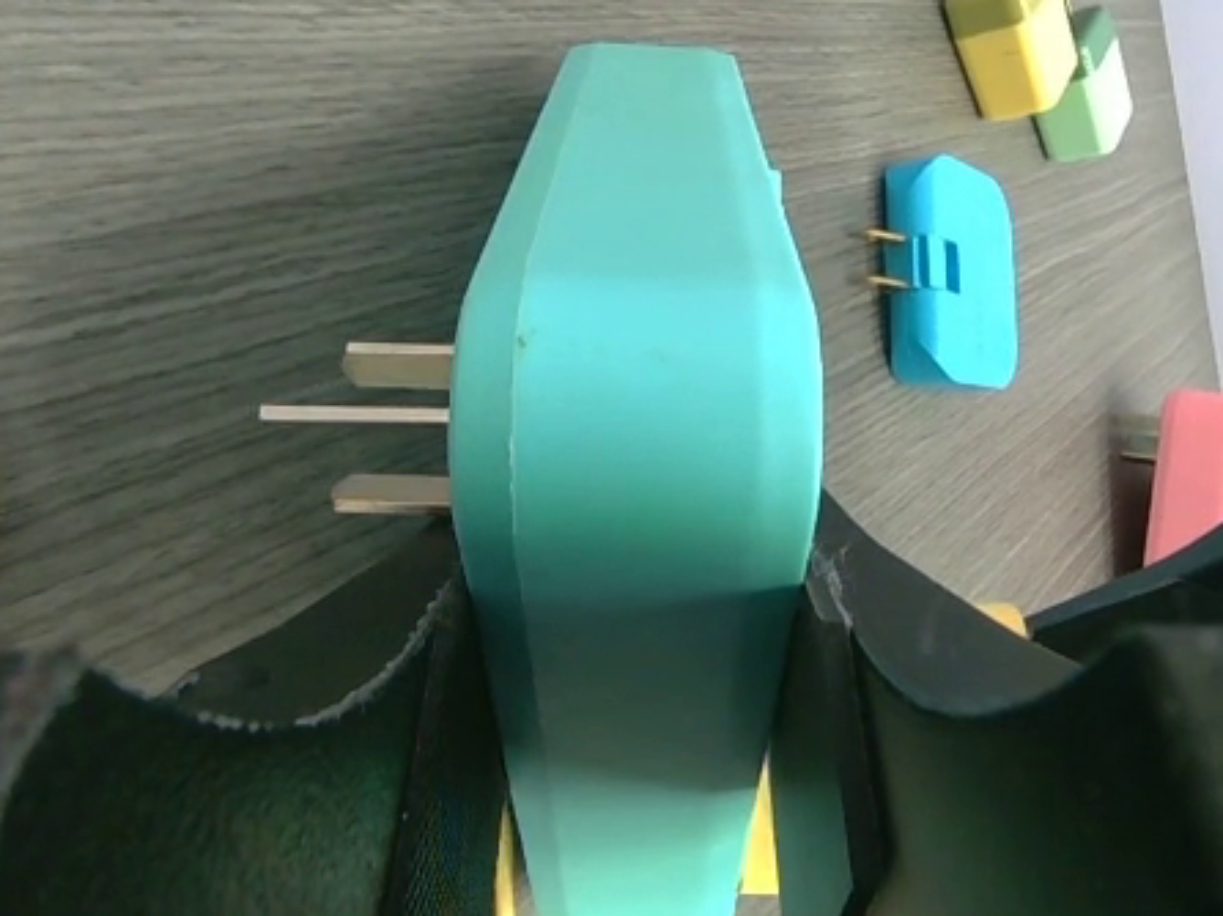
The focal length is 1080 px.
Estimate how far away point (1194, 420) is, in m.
0.41
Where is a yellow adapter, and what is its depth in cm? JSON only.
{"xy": [1007, 31], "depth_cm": 33.4}
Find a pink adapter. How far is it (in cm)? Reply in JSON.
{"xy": [1202, 462], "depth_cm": 40.4}
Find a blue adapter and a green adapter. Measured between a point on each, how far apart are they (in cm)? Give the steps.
Blue adapter: pixel (952, 272), depth ≈ 29.9 cm
Green adapter: pixel (1087, 89), depth ≈ 37.7 cm
Difference across the image ≈ 9.8 cm
Depth difference = 37.7 − 29.9 = 7.8 cm
Total distance = √(difference across the image² + depth difference²) = √(9.8² + 7.8²) = 12.5 cm
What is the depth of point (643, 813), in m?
0.13
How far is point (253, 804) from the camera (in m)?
0.05
